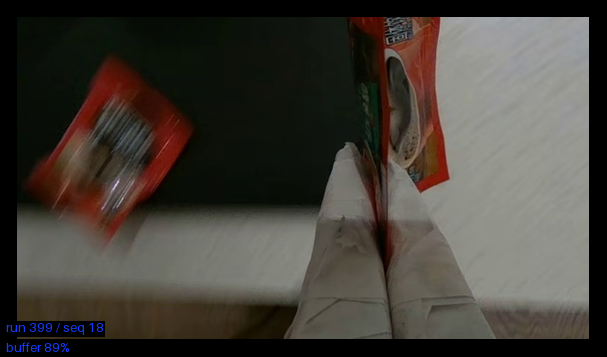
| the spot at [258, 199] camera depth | 0.239 meters |
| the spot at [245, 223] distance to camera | 0.243 meters |
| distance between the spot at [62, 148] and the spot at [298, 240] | 0.144 meters |
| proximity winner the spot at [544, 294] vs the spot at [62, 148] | The spot at [544, 294] |
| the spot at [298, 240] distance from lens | 0.236 meters |
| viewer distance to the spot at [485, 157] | 0.206 meters |
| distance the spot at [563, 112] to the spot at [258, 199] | 0.156 meters |
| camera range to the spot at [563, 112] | 0.195 meters |
